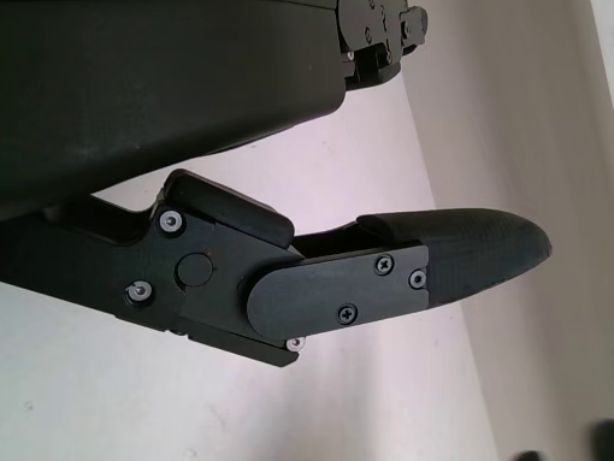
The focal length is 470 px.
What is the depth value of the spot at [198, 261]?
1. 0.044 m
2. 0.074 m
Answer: 2.
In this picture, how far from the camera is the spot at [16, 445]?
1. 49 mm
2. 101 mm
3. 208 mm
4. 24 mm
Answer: 2.
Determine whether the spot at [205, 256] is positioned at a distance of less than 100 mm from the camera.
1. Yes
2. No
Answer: 1.
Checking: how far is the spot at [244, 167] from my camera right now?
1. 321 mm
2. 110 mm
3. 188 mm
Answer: 3.
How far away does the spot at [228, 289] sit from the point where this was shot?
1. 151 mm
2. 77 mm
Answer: 2.
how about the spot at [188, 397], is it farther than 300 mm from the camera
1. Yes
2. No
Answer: 2.
